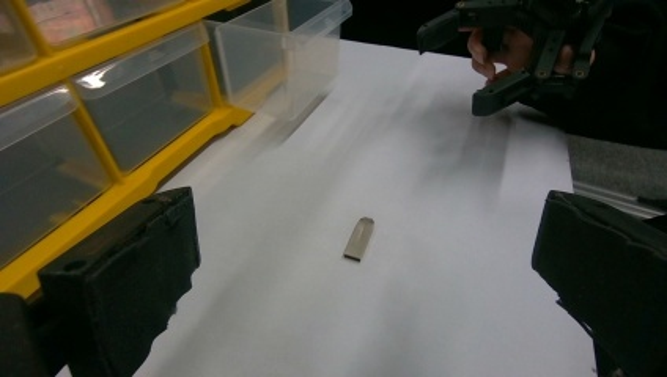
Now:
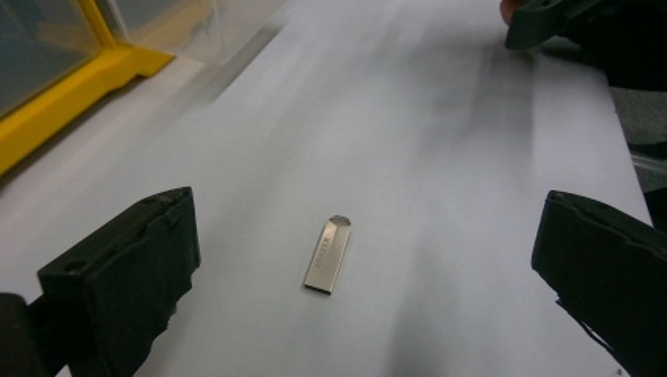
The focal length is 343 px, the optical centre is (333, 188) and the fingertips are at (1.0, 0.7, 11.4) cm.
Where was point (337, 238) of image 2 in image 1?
[365, 230]
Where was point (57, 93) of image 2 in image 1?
[189, 135]
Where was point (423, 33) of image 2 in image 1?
[432, 100]
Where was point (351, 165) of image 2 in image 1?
[375, 187]
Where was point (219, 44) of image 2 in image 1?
[284, 105]
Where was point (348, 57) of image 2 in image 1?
[375, 116]
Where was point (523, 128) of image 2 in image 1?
[496, 168]
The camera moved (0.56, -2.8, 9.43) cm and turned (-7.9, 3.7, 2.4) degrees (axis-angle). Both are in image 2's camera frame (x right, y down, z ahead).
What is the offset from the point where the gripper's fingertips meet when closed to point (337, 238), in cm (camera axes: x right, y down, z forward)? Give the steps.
Match in image 1: (365, 230)
Lens distortion: small
Corrected for the turn = (365, 230) rotated by (7.9, -3.7, -2.4) degrees = (343, 182)
Parallax in y = 182 - 238 = -56 px
Pixels from centre = 182 - 188 = -6 px
Depth = (focal length * move down - pixels from centre * move ahead) / parallax = (343 * (-2.8) - (-6) * 9.43) / (-56) = (-960.4 - (-56.58)) / (-56) = -903.82 / (-56) = 16.1 cm
Right of the camera = (x - centre x) * depth / focal length = (337 - 333) * 16.1 / 343 = 0.2 cm
Down from the camera = (y - centre y) * depth / focal length = (238 - 188) * 16.1 / 343 = 2.3 cm
Offset = (right, down, depth) - fingertips = (0.2, 2.3, 16.1) - (1.0, 0.7, 11.4) = (-0.8, 1.6, 4.7) cm
Between the fingers? no
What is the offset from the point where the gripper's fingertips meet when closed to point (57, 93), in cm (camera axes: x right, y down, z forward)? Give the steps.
Match in image 1: (189, 135)
Lens distortion: small
Corrected for the turn = (189, 135) rotated by (7.9, -3.7, -2.4) degrees = (154, 90)
Parallax in x = 154 - 57 = 97 px
Pixels from centre = 154 - 333 = -179 px
Depth = (focal length * move right - pixels from centre * move ahead) / parallax = (343 * 0.56 - (-179) * 9.43) / 97 = (192.08 - (-1687.97)) / 97 = 1880.05 / 97 = 19.4 cm
Right of the camera ~ -15.8 cm
Down from the camera ~ -5.5 cm
Offset = (right, down, depth) - fingertips = (-15.8, -5.5, 19.4) - (1.0, 0.7, 11.4) = (-16.8, -6.2, 8.0) cm
Between the fingers? no
